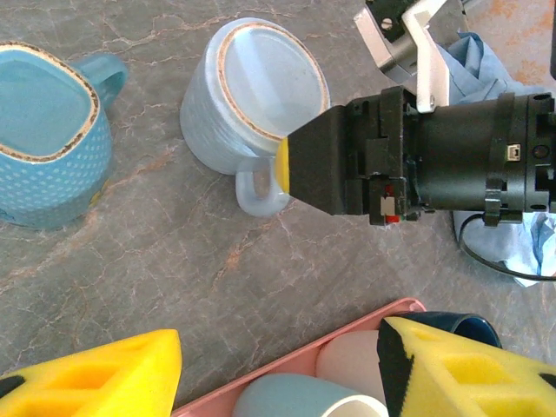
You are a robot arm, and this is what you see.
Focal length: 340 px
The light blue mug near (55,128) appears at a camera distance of 147 millimeters.
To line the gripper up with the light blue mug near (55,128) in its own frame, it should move 97 millimeters to the left and 40 millimeters up.
